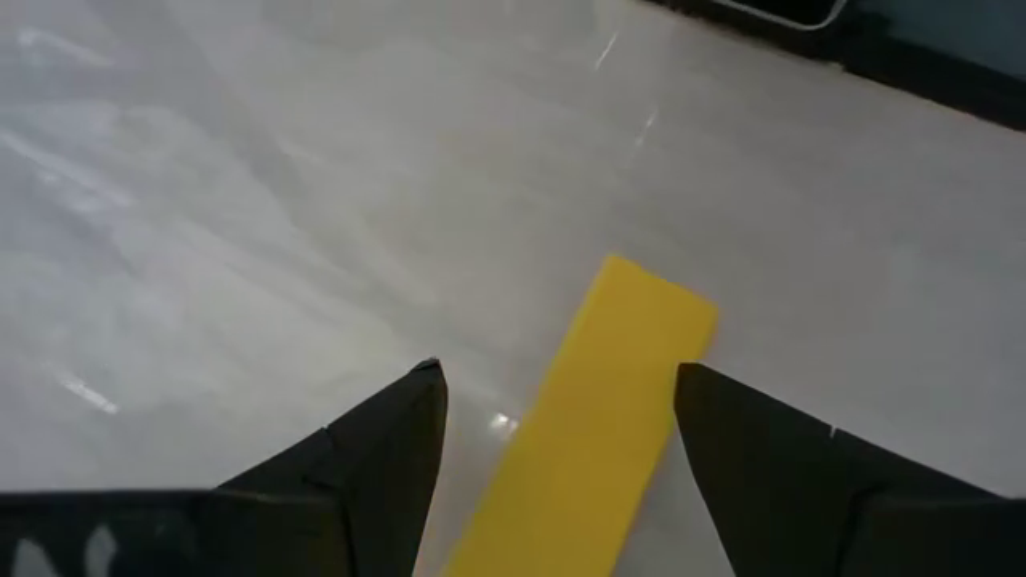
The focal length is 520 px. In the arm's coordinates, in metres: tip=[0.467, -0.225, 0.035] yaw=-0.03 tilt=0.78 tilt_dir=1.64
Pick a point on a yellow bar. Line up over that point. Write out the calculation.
Yellow bar: at (550, 523)
Going straight down, the gripper lands at: (567, 404)
Error right in the picture ≈ -0.004 m
Error up in the picture ≈ -0.026 m
Picture right, in the arm's axes = (cos(yaw), sin(yaw)) = (cos(-0.03), sin(-0.03)) = (1.000, -0.030)
Picture up, in the arm's axes = (-sin(yaw), cos(yaw)) = (0.030, 1.000)
Move = error right × picture right + error up × picture up = -0.004 × (1.000, -0.030) + (-0.026) × (0.030, 1.000) = (-0.005, -0.026) m
New position = tip + move = (0.467, -0.225) + (-0.005, -0.026) = (0.462, -0.251) m
Length of the move = √((-0.005)² + (-0.026)²) = 0.026 m
Lined up to begin with (within 0.02 m)? 0.026 ≥ 0.02, so no
